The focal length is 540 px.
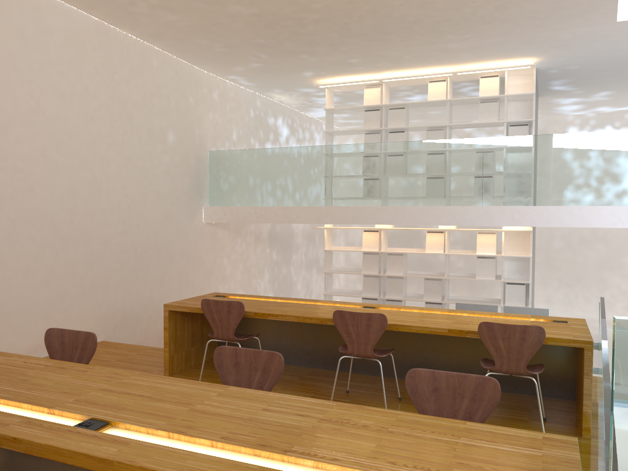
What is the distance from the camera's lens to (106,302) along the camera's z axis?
5830mm

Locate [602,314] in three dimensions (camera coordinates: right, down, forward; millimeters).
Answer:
(1712, 467, 3226)

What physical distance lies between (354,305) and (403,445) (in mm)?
2753

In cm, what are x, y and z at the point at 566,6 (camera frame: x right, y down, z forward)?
(240, -217, 516)

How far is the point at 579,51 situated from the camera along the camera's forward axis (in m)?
6.42

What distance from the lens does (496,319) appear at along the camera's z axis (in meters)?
3.91

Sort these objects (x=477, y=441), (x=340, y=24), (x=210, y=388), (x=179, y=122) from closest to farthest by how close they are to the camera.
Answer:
(x=477, y=441)
(x=210, y=388)
(x=340, y=24)
(x=179, y=122)

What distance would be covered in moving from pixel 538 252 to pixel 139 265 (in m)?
7.84

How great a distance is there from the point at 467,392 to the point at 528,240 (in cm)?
549

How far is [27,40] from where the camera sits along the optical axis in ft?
16.0

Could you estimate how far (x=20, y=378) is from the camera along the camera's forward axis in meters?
2.46

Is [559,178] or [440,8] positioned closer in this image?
[440,8]

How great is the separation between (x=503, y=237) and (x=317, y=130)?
16.9ft

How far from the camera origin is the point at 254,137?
342 inches

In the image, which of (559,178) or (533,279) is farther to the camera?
(533,279)

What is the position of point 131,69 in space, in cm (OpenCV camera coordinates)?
(-205, -186, 611)

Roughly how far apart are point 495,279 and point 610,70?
10.5 ft

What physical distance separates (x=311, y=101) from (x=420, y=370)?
761cm

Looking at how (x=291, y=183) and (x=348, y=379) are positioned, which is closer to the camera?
(x=348, y=379)

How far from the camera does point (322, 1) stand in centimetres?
524

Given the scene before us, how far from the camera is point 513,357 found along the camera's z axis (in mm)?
3325

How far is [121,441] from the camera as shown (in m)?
1.78

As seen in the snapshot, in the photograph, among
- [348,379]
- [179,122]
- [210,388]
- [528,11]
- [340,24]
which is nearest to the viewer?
[210,388]
